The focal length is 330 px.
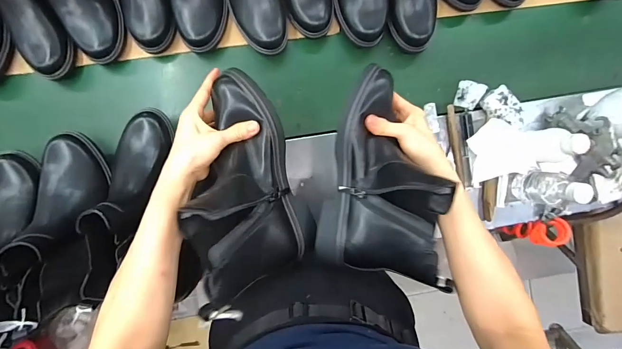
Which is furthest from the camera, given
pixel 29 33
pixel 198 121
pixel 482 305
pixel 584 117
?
pixel 584 117

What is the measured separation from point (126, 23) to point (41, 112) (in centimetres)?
24.7

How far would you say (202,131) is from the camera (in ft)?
1.38

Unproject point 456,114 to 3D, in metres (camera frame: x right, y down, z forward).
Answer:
(0.274, -0.113, 0.625)

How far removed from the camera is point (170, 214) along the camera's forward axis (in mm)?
383

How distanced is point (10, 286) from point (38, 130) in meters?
0.35

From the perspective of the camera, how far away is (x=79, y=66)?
61.0cm

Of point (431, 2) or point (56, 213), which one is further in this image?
point (431, 2)

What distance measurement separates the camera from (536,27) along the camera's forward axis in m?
0.69

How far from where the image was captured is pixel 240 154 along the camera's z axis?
42.8 centimetres

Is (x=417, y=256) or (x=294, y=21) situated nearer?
(x=417, y=256)

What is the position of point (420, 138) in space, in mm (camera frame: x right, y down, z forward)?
(147, -48, 445)

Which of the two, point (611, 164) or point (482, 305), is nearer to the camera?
point (482, 305)

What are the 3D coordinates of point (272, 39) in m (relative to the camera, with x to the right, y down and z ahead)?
(-0.069, -0.244, 0.597)

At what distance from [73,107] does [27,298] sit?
1.215ft

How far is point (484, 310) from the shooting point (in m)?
0.37

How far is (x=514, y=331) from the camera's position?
1.133 ft

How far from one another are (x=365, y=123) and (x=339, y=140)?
42 mm

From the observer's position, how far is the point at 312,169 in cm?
62.5

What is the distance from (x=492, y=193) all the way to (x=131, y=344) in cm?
61.9

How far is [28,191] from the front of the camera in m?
0.53

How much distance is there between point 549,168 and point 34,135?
1015 mm

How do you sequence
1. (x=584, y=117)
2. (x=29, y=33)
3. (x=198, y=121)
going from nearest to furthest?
(x=198, y=121), (x=29, y=33), (x=584, y=117)
